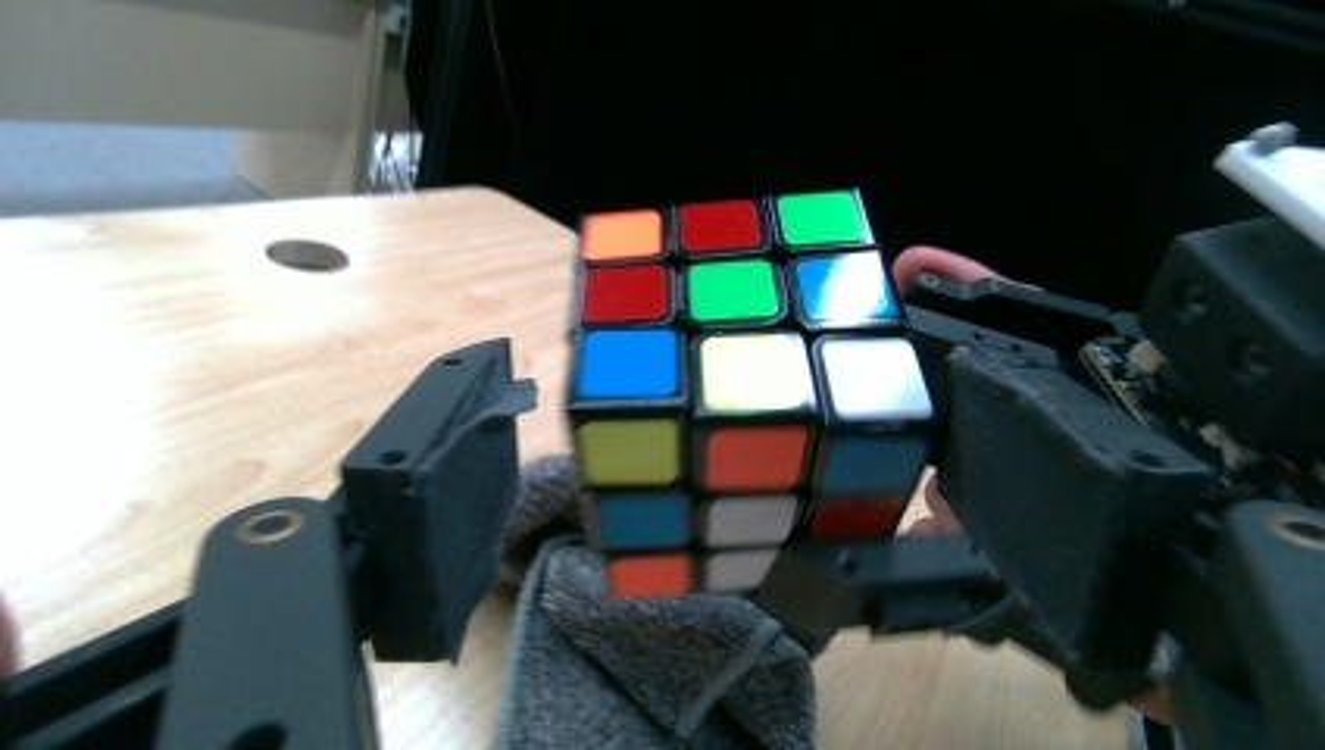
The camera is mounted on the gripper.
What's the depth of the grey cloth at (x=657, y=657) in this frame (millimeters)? 203
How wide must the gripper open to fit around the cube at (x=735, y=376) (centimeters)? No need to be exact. 6
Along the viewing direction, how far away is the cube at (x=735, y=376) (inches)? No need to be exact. 4
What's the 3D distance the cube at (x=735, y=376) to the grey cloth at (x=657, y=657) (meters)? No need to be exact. 0.13
